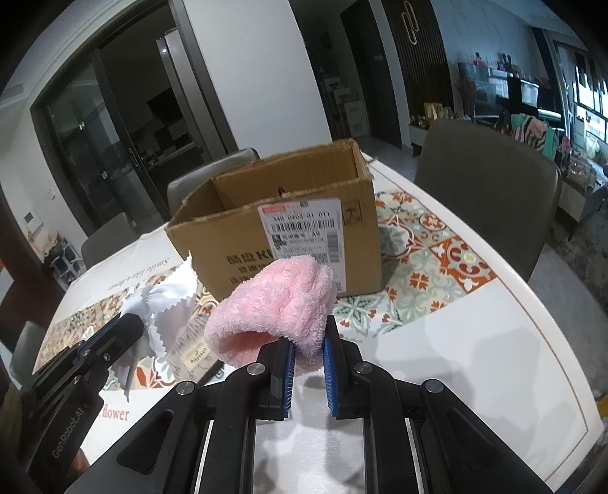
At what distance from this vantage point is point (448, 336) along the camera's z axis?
0.213 metres

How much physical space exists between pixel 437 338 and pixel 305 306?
194mm

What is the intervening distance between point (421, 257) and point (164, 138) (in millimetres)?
4088

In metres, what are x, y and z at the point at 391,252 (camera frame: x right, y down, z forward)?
(0.123, -0.014, 0.328)

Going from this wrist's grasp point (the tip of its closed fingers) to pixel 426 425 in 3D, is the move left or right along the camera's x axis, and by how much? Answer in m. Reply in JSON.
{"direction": "right", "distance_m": 0.034}

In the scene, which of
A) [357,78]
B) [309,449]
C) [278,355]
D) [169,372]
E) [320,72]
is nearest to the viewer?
[278,355]

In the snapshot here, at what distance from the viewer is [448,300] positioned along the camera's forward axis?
0.244 metres

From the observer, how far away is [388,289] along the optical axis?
0.926 ft

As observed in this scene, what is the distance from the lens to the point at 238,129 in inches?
48.83

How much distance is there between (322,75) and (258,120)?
2855 millimetres

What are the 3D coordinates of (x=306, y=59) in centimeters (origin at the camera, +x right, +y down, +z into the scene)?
(-1.0, -120.7, 101.3)

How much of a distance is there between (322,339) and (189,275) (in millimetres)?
115

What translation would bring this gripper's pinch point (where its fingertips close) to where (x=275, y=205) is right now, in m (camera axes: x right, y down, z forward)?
(-0.030, -0.087, 0.072)

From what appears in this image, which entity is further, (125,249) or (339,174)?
(125,249)

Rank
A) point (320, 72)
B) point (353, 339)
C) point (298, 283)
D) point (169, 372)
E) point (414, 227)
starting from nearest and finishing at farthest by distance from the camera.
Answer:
point (298, 283) → point (353, 339) → point (169, 372) → point (414, 227) → point (320, 72)

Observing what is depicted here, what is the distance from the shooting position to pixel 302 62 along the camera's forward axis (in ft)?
3.356

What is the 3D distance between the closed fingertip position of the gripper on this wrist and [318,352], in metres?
0.030

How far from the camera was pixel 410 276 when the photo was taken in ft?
0.941

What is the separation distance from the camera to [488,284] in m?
0.236

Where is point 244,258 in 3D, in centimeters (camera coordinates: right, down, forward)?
(-6.9, -0.4, 25.2)

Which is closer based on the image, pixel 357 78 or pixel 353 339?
pixel 353 339

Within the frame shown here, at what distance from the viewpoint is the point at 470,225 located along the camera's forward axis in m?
0.371

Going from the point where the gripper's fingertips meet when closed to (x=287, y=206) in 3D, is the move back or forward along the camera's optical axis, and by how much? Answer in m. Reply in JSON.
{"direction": "forward", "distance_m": 0.073}

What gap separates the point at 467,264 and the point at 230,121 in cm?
144.5

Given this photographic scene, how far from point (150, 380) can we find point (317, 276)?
1.087 feet

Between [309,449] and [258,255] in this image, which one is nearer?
[309,449]

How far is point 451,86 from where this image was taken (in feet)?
5.644
